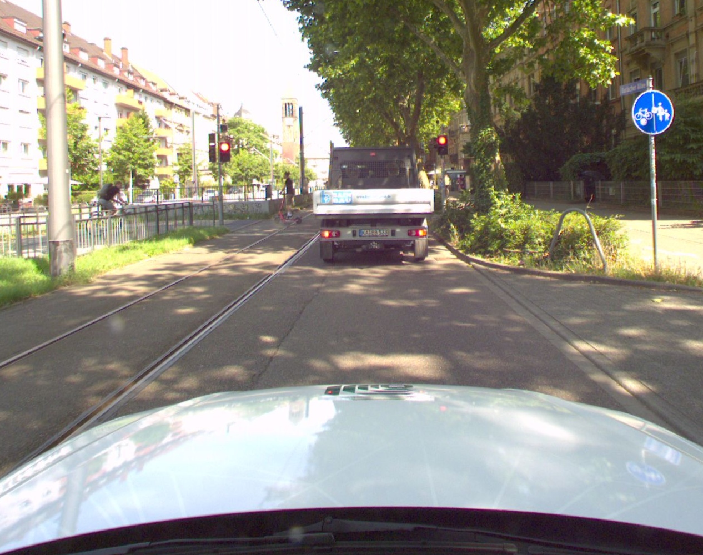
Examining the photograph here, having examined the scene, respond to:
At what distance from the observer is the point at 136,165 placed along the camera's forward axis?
49314 mm

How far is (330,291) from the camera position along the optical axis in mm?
7730

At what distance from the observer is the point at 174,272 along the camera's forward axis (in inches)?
387

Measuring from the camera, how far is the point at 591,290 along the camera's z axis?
6.89m

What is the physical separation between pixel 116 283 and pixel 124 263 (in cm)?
178

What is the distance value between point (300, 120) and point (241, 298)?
32.5 metres

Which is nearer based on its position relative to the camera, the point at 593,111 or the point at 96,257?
the point at 96,257

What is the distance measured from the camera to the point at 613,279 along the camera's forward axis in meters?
7.26

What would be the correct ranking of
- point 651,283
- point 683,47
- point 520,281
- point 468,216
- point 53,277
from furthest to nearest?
point 683,47 > point 468,216 > point 53,277 > point 520,281 > point 651,283

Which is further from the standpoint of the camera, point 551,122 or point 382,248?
point 551,122

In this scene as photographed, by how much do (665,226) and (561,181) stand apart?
17.4 metres

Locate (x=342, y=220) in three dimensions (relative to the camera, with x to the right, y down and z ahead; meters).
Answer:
(-0.16, -1.09, 10.01)

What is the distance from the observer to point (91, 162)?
40.2 metres

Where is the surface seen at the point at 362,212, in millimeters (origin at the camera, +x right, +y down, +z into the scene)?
(185, -1145, 9264)

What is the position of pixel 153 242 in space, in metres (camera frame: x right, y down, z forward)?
(-4.78, -0.88, 13.18)

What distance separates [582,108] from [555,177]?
13.0ft

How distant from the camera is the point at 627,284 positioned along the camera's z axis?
23.3ft

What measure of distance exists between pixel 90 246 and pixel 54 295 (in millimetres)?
3838

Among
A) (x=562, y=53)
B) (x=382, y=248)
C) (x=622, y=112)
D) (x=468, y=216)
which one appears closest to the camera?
(x=382, y=248)

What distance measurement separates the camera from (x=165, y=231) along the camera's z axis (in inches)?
617

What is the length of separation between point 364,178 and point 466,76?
512 centimetres

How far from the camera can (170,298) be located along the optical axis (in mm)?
7502
